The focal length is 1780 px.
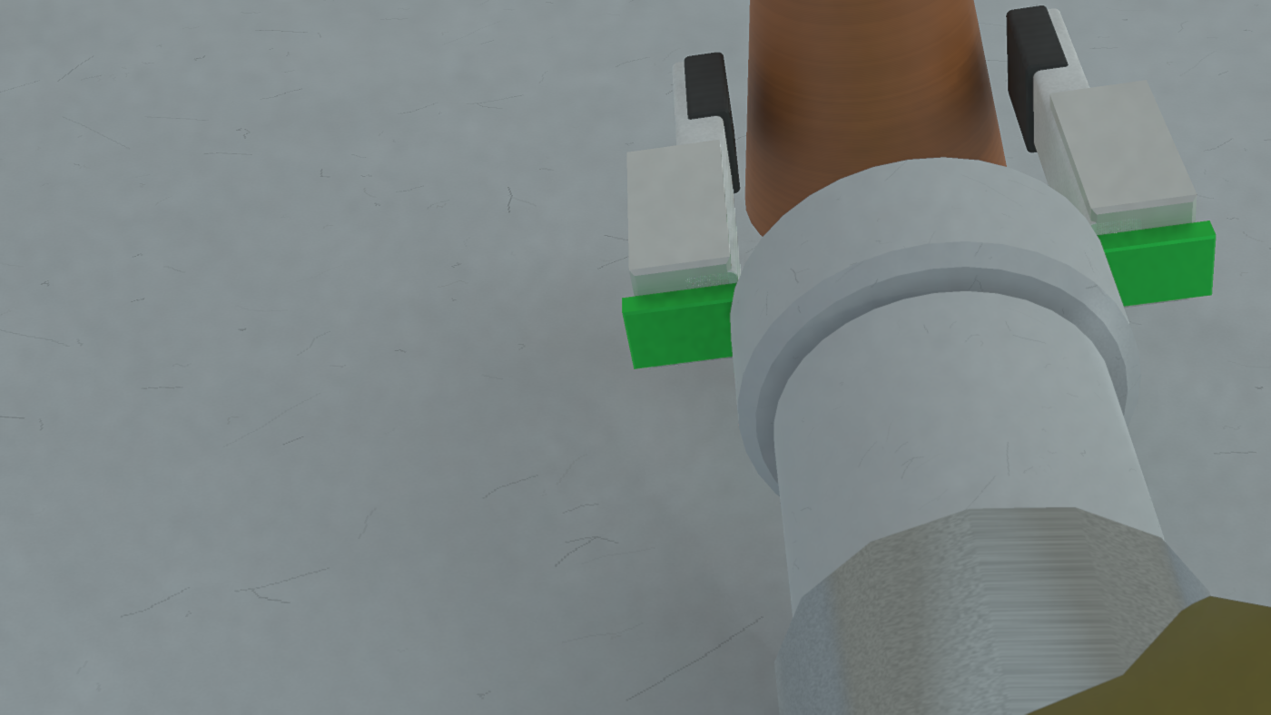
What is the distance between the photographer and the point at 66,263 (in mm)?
537

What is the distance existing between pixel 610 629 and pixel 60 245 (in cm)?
25.0

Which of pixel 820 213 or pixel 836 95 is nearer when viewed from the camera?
pixel 820 213

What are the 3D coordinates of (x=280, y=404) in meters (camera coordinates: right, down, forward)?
(-0.094, 0.012, 0.470)

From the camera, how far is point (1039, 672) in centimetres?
25.0

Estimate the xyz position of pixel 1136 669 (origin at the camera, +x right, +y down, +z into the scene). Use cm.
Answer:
(7.0, 4.4, 25.0)

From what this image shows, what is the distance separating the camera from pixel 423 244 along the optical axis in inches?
21.58

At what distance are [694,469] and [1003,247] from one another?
0.464 ft

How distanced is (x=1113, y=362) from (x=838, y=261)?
0.06 m

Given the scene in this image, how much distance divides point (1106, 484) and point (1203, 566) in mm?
136

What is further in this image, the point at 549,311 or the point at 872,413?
the point at 549,311

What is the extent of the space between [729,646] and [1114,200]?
0.12 metres

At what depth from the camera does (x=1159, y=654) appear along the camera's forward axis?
25.3cm

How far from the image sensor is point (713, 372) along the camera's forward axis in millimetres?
484

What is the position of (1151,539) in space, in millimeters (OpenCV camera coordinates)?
(81, 28, 278)

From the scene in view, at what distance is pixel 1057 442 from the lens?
0.29 m

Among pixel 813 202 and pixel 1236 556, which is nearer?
pixel 813 202

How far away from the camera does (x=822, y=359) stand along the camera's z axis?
1.065 ft

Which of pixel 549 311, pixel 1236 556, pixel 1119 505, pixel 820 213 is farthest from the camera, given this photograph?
pixel 549 311

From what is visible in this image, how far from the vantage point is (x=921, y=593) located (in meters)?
0.27

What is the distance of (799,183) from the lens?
17.22 inches

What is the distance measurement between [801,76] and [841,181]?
8.3 centimetres

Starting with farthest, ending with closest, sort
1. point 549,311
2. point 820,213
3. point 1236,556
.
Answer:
point 549,311, point 1236,556, point 820,213
